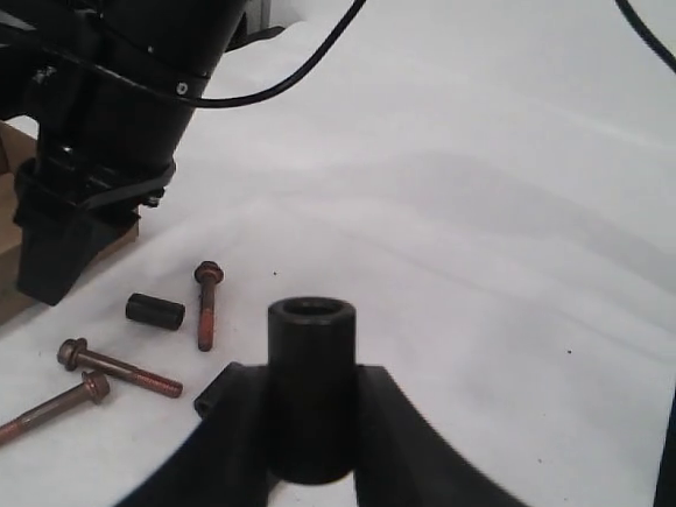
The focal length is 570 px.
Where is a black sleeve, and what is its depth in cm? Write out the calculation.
Location: (312, 345)
Edges: (310, 296), (310, 484)
Size in the image = 484 - 296 = 188 px
Real size: about 3.7 cm
Distance = focal length * real size / size in the image = 570 * 3.7 / 188 = 11.2 cm
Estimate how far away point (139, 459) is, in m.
0.300
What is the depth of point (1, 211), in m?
0.447
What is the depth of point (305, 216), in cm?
49.7
